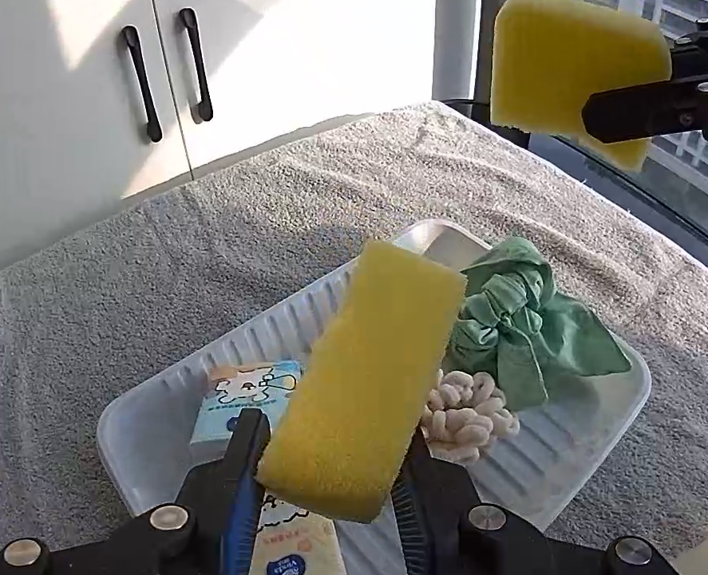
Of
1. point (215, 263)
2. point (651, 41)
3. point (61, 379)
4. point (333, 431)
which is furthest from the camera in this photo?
point (215, 263)

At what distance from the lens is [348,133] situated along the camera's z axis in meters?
0.51

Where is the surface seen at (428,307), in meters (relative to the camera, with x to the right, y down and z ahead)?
(0.016, 0.004, 0.107)

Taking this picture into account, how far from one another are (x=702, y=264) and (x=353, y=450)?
1.391ft

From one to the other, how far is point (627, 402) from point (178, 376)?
0.839 feet

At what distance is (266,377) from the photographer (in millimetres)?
254

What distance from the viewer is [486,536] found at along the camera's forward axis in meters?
0.07

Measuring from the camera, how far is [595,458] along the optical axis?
0.22 m

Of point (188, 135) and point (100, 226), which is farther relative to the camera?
point (188, 135)

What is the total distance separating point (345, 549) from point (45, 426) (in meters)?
0.20

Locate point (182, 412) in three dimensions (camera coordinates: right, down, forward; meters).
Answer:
(-0.099, 0.072, 0.266)

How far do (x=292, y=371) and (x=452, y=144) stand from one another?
32.9cm

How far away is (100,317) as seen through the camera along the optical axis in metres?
0.33

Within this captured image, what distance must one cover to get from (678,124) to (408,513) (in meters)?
0.14

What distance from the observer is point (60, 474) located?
9.49 inches

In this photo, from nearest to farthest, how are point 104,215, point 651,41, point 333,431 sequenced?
point 333,431 < point 651,41 < point 104,215

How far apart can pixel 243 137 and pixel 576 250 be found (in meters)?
0.39

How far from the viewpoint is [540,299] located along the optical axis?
274 mm

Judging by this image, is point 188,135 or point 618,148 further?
point 188,135

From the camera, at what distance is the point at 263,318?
289mm

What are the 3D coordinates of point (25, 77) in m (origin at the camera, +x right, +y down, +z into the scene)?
(-0.299, -0.198, 0.350)

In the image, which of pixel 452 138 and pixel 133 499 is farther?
pixel 452 138

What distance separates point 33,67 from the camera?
0.35 meters
